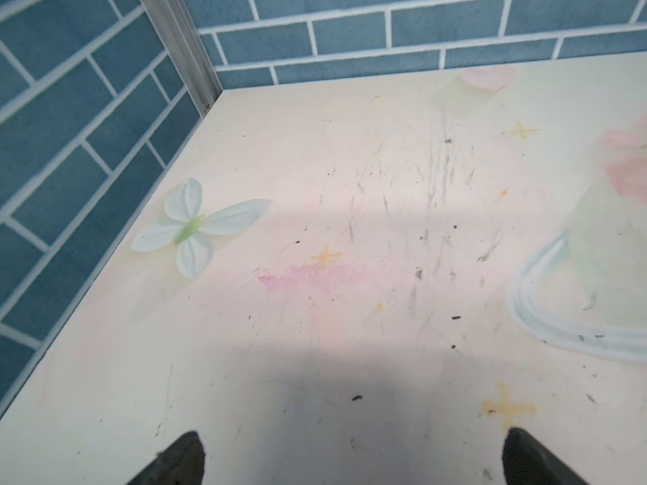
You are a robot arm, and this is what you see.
Q: What's the z-distance of the spot at pixel (514, 352) from the camera?
A. 151 millimeters
B. 318 millimeters
A: A.
Q: What's the z-distance of the spot at pixel (123, 41) from the camera?
A. 776 millimeters
B. 378 millimeters
A: B.
Q: What's the z-distance of the spot at pixel (88, 85) from the camera?
A. 1181 millimeters
B. 2194 millimeters
C. 635 millimeters
D. 342 millimeters
A: D.
Q: What's the z-distance of the spot at pixel (603, 343) from the camera?
A. 143 millimeters
B. 86 millimeters
C. 52 millimeters
D. 31 millimeters
A: A.
Q: What's the z-distance of the spot at pixel (525, 53) from the camera?
A. 704 millimeters
B. 344 millimeters
A: B.
Q: What's the z-distance of the spot at pixel (44, 254) from the camera?
A. 515 millimeters
B. 96 millimeters
C. 169 millimeters
D. 295 millimeters
A: D.
Q: How far off is the spot at pixel (447, 155) from whoever took this picture?
A. 141 millimeters
B. 258 millimeters
A: B.
